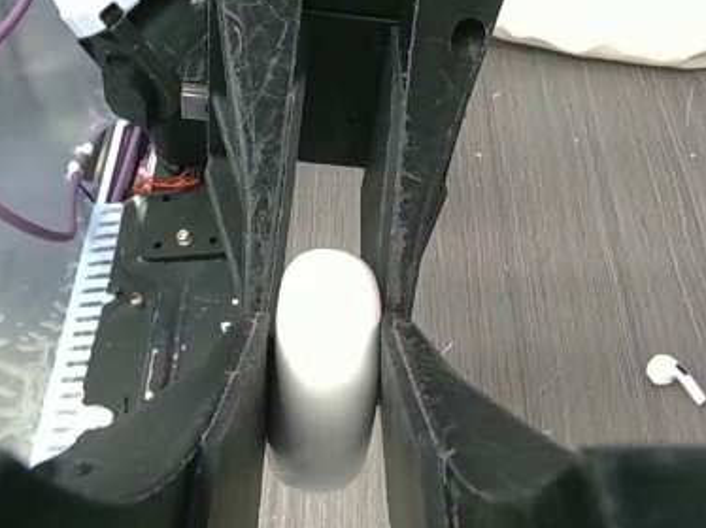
So how far is the point at (444,100) from the point at (370,523)? I need it in centimeters. Number only.
29.4
Using depth, how far is the point at (12,129) from the point at (640,206)? I need it in centimeters. Number only.
49.5
With the point at (370,523) as zero, what's the depth of the point at (514,110)? I need it in centimeters. Number only.
12.6
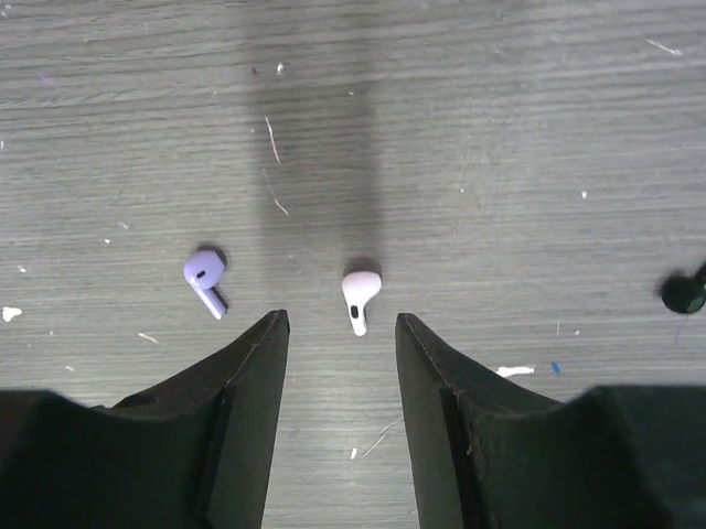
So how far is the point at (21,254) from the point at (62,140)? I need it in centimeters. Number only.
5.9
Using depth, how far is the point at (23,101) from the point at (356,396)? I need it in centimeters. Number only.
18.7
With the point at (62,140) as zero, what's the depth of the point at (53,354)? I need it in centimeters. Number only.
4.8
